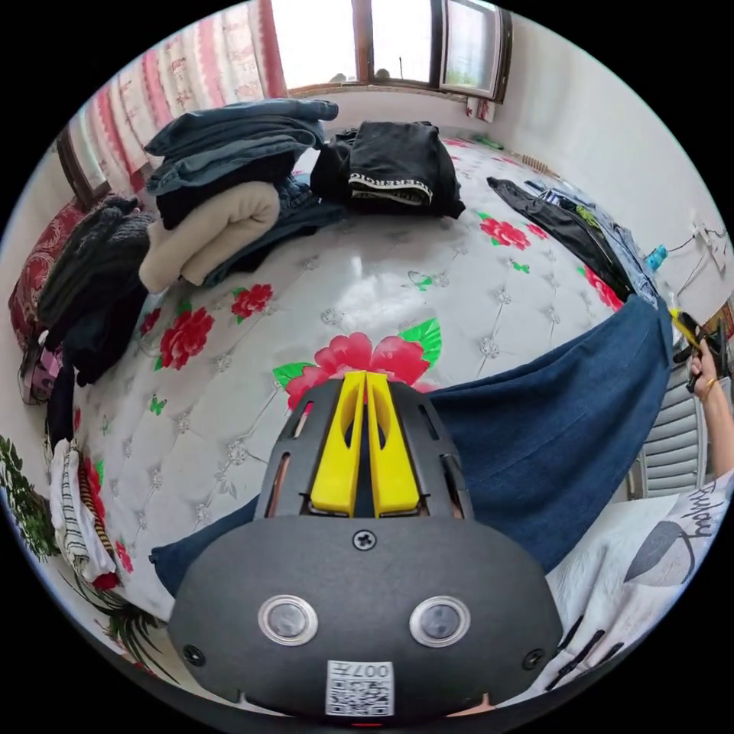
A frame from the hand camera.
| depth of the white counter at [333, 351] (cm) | can't see any white counter |
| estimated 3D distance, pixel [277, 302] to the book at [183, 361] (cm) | can't see any book |
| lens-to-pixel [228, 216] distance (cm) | 26 |
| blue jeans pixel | [551, 443] |
